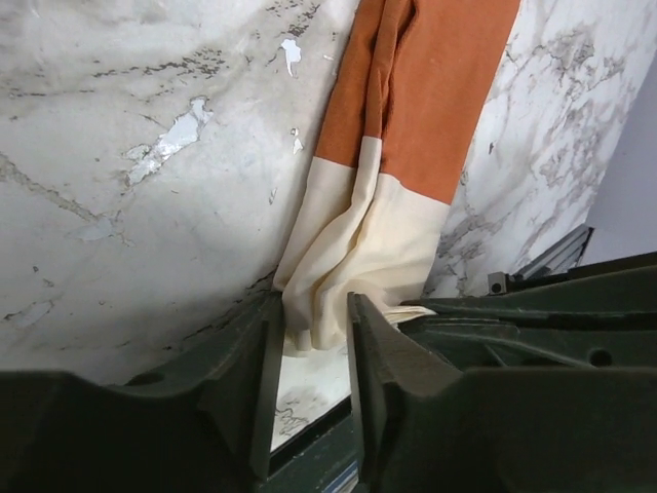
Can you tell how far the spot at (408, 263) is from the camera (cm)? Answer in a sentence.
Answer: The camera is separated from the spot at (408, 263) by 17.3 centimetres.
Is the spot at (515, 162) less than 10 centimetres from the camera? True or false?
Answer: False
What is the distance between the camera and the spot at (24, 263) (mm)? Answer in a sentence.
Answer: The distance from the camera to the spot at (24, 263) is 87 millimetres.
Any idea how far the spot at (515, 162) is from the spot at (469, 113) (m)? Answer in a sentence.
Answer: The distance from the spot at (515, 162) to the spot at (469, 113) is 0.140 metres.
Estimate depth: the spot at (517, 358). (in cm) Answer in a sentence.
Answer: In this image, the depth of the spot at (517, 358) is roughly 18.7 centimetres.
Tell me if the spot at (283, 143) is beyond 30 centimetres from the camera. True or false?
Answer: False
